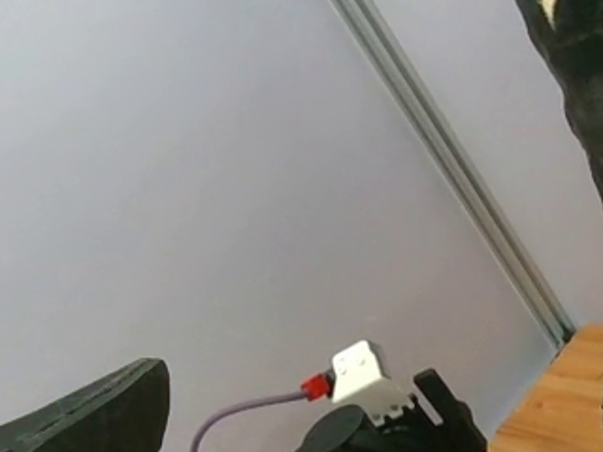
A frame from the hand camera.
the spot at (245, 264) depth: 0.852 metres
the spot at (298, 42) range from camera: 0.884 metres
distance camera to the spot at (398, 302): 0.932 metres
the spot at (496, 396) distance from the spot at (298, 42): 0.541 metres
